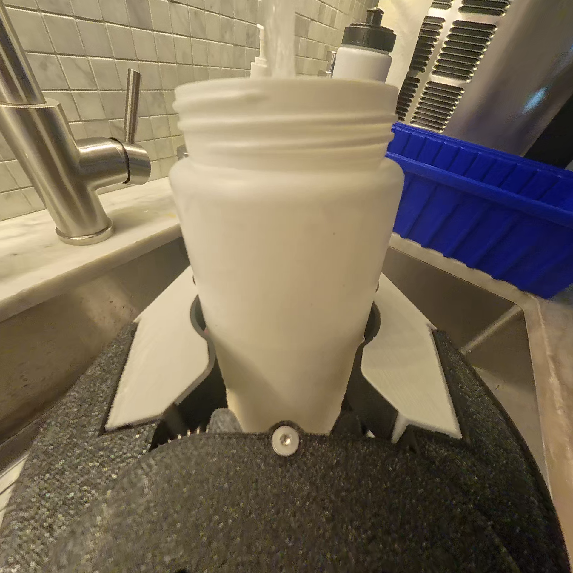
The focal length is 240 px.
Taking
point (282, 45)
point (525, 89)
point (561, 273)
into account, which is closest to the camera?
point (282, 45)

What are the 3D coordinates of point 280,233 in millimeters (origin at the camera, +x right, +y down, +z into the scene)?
(-1, -12, 54)

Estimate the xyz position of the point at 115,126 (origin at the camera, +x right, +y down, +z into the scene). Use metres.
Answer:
(-0.217, -0.202, 0.304)

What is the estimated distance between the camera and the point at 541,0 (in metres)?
0.510

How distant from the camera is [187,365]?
72mm

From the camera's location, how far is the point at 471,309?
362 mm

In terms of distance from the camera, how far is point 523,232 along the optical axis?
0.920ft

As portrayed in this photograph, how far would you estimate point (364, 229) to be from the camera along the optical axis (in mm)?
60

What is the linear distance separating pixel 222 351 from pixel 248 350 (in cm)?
1.5

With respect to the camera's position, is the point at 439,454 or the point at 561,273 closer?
the point at 439,454

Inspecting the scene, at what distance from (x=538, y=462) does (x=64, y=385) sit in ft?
1.576

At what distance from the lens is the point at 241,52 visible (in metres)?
0.394

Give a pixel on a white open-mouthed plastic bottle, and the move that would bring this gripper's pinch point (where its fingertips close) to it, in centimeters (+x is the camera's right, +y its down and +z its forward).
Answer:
(285, 235), offset (0.0, 0.3, -9.8)

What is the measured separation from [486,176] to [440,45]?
44.4cm

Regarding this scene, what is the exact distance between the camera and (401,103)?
0.727 metres

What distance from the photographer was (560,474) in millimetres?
173

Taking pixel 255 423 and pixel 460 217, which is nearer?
pixel 255 423

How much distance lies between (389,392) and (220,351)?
5.8cm
